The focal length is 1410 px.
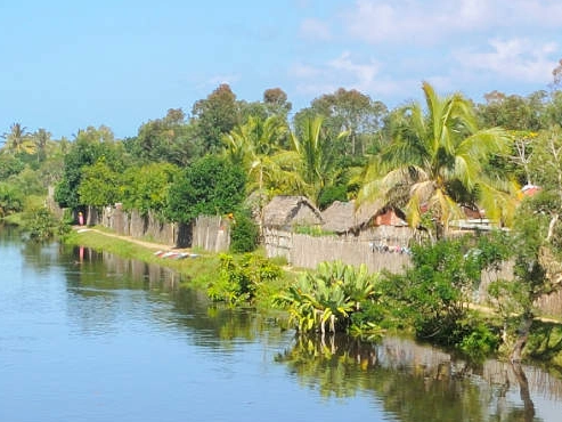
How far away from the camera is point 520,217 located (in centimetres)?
3142

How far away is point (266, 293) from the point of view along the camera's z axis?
44.5 meters

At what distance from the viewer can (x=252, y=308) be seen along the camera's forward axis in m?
45.0

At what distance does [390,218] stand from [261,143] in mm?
19788

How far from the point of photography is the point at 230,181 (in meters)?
63.0

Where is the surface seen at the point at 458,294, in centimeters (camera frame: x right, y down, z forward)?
(412, 199, 3452)

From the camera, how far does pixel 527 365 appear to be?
32731 mm

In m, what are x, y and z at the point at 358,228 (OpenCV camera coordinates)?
(2.71, 0.64, 52.31)

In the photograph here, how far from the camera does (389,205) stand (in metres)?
51.2

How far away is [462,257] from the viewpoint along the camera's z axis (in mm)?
34295

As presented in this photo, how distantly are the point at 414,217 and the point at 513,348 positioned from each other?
1216 centimetres

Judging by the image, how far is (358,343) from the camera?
3707 centimetres

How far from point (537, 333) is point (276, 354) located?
6193 millimetres

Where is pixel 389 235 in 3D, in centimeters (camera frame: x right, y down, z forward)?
(363, 85, 4989)

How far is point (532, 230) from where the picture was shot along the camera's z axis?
102ft
